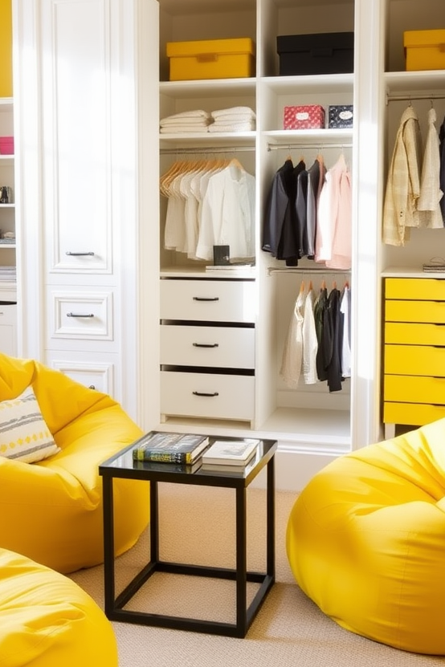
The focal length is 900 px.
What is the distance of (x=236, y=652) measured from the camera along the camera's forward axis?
2.69m

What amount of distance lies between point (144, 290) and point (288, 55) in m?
1.46

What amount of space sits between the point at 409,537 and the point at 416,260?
262 cm

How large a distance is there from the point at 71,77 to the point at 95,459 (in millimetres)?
2019

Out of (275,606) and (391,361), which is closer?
(275,606)

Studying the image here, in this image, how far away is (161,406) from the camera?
15.6ft

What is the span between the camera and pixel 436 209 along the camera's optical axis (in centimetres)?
433

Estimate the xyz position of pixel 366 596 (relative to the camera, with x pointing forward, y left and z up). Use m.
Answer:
(2.69, -0.42, -0.77)

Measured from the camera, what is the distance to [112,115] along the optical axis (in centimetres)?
431

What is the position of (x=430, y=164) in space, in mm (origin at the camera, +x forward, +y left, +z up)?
(4331, -1000, 818)

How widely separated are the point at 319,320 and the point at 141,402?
1.00 metres

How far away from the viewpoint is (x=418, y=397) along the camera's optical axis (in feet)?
14.1

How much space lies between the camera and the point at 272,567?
3111mm

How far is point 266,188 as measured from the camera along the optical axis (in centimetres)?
466

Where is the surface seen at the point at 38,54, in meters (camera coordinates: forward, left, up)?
(4.37, 0.91, 1.38)

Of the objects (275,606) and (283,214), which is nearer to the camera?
(275,606)

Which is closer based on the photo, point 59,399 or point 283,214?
point 59,399

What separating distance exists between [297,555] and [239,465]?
0.43 metres

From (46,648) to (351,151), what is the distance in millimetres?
3577

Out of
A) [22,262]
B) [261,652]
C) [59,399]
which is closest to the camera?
[261,652]

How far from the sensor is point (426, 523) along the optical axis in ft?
8.44

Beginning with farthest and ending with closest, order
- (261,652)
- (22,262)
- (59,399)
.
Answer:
1. (22,262)
2. (59,399)
3. (261,652)

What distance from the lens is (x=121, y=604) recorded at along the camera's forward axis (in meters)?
2.92
